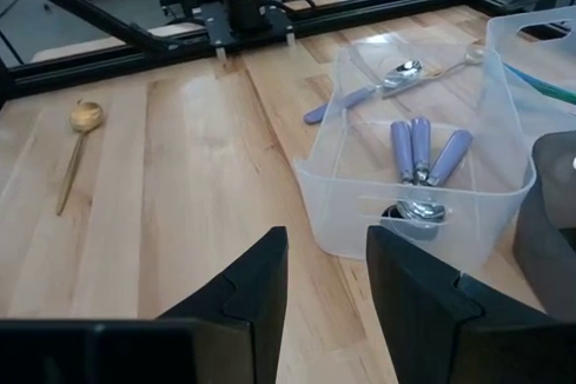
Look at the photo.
to avoid bumping into the handle at column 457, row 144, should the gripper go left or right?
(A) left
(B) right
(A)
moving the gripper 10 centimeters forward: do the fingertips end up short of the handle at column 457, row 144?
(A) Yes
(B) No
(A)
